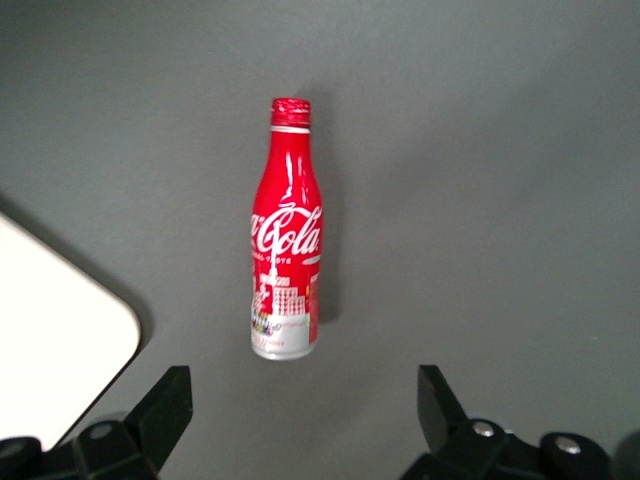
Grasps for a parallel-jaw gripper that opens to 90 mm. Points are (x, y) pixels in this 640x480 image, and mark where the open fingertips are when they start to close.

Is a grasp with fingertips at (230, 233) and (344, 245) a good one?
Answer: Yes

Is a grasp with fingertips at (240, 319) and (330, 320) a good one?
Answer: No

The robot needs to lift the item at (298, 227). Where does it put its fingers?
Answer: [[240, 228], [335, 231]]

